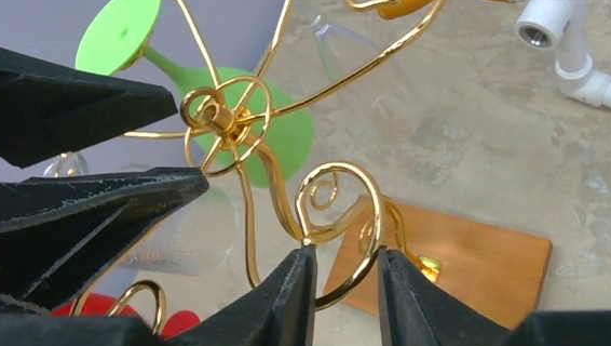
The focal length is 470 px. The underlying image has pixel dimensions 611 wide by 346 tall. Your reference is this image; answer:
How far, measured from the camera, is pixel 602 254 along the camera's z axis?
0.396m

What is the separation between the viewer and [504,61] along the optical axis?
20.65 inches

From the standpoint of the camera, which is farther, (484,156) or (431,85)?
(431,85)

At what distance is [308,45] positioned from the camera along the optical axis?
2.354ft

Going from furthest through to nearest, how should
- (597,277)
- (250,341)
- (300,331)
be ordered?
(597,277)
(300,331)
(250,341)

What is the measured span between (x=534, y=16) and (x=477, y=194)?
19.9cm

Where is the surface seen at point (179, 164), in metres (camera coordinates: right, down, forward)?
(-0.193, -0.013, 0.751)

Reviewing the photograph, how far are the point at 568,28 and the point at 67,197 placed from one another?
37.5cm

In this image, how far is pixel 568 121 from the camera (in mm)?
457

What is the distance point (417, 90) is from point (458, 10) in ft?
0.409

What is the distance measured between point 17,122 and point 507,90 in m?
0.468

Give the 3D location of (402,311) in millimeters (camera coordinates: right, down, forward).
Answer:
(22, 31, 104)

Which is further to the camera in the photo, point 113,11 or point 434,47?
point 434,47

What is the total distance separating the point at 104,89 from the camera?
209mm

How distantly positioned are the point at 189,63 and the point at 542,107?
0.495m

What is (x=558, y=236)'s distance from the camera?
42.2cm

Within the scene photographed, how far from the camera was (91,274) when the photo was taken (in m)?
0.200

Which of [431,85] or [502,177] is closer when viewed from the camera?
[502,177]

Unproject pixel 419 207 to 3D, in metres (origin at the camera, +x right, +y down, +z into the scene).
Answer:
(0.128, 0.038, 0.513)

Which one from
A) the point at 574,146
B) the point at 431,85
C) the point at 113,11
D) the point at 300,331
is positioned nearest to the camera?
the point at 300,331

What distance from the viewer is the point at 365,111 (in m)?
0.606

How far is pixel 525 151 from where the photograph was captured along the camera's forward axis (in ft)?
1.540

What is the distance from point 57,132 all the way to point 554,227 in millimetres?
412
